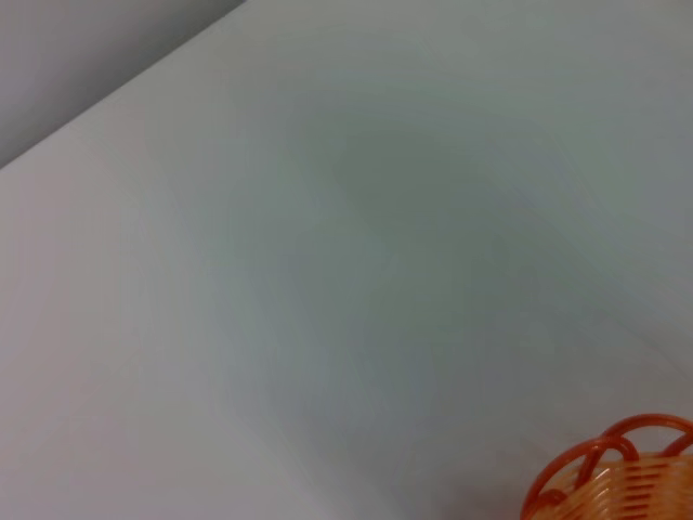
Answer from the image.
Q: Would you say the point at (x=506, y=287) or the point at (x=191, y=492) is farther from the camera?
A: point at (x=506, y=287)
Q: Which would the camera see as farther away: the point at (x=182, y=180) or the point at (x=645, y=34)?
A: point at (x=645, y=34)
Q: Estimate the camera's range to the point at (x=462, y=434). (Unit: cm) Just the number.
A: 23.6
